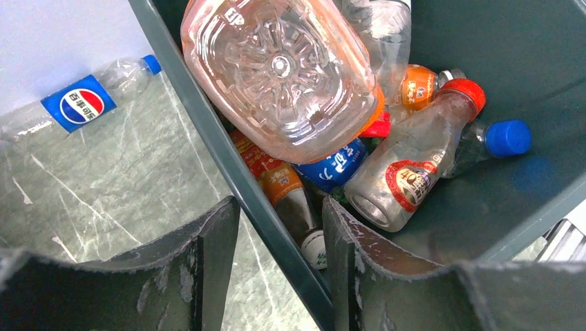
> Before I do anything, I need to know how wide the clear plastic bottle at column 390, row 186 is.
Around 55 mm
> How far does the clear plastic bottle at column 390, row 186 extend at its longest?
Around 157 mm
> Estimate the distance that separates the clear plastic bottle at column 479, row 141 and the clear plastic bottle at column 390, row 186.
Around 113 mm
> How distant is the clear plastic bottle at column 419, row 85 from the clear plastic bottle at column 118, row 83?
Around 433 mm
